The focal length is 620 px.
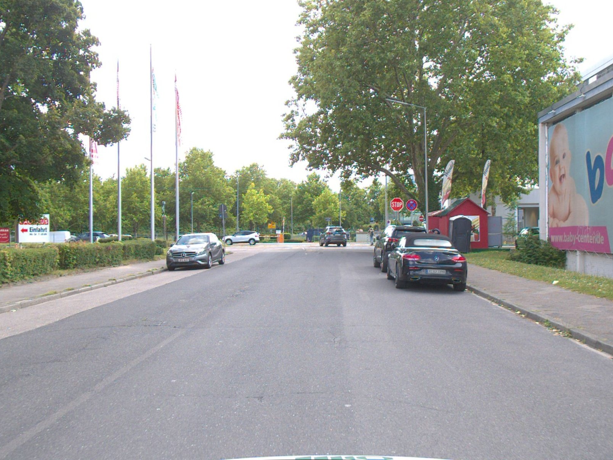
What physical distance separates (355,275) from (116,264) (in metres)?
11.4

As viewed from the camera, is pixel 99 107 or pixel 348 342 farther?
pixel 99 107

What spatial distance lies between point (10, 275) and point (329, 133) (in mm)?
29077

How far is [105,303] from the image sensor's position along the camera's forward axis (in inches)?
548

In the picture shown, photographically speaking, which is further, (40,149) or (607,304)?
(40,149)

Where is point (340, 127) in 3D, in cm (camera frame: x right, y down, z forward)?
(220, -643, 4047)

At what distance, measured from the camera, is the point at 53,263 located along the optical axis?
2067cm

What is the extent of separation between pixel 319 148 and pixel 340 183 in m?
3.48

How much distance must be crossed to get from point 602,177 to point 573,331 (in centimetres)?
1810

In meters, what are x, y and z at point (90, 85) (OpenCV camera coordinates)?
(-12.27, -7.81, 35.20)

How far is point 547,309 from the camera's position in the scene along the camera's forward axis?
11.7 meters

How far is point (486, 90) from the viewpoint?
37.9 m

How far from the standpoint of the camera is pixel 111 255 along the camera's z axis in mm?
25625

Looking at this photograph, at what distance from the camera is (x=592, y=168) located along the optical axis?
2647 cm

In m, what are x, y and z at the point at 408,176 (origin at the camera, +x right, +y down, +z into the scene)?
(8.03, -3.98, 48.66)

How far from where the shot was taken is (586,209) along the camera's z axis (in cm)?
2714

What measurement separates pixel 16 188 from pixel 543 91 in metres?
31.3

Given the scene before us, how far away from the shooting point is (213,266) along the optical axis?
88.1ft

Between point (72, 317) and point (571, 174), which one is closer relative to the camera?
point (72, 317)

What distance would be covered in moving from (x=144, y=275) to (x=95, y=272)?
2.02 m

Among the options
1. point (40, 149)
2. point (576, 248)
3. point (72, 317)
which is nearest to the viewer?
point (72, 317)

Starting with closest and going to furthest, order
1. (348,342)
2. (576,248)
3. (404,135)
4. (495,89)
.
(348,342) < (576,248) < (495,89) < (404,135)

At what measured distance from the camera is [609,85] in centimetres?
2417
